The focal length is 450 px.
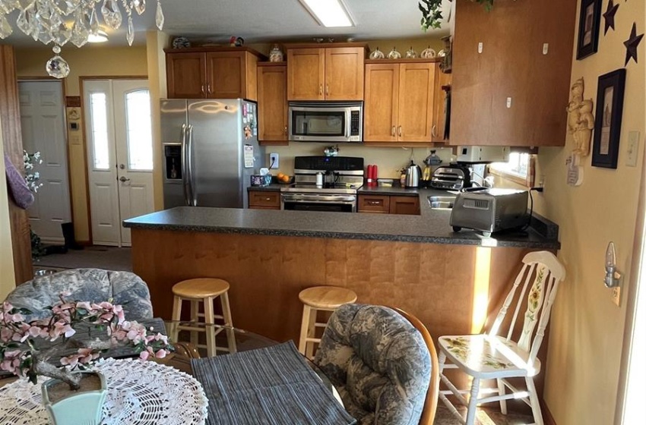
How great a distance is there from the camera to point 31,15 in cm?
203

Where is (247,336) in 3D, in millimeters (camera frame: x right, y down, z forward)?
(-316, 519, 1882)

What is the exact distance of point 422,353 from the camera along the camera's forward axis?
1.23m

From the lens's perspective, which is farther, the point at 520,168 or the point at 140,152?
the point at 140,152

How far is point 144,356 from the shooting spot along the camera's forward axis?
1.03m

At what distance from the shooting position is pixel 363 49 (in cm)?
465

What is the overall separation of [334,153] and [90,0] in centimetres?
337

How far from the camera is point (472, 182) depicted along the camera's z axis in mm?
4418

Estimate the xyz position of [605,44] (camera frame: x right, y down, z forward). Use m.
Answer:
(1.13, -0.67, 1.80)

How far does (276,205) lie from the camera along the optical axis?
4773 millimetres

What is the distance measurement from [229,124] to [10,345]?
3.79 m

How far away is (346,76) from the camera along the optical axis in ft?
15.4

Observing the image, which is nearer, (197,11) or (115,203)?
(197,11)

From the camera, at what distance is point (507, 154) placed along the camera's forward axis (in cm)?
296

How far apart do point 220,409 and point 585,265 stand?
1576mm

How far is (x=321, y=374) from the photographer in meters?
1.42

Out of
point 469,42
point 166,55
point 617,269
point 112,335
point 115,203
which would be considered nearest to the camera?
point 112,335

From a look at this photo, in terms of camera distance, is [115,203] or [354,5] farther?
[115,203]

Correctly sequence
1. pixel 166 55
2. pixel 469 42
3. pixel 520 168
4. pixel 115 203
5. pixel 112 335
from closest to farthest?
pixel 112 335
pixel 469 42
pixel 520 168
pixel 166 55
pixel 115 203

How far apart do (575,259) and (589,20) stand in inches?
41.8

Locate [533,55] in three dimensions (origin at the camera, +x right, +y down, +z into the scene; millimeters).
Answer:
(1067, -798, 2279)

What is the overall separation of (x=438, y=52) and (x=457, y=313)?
327 centimetres

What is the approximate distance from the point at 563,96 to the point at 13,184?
3.67m
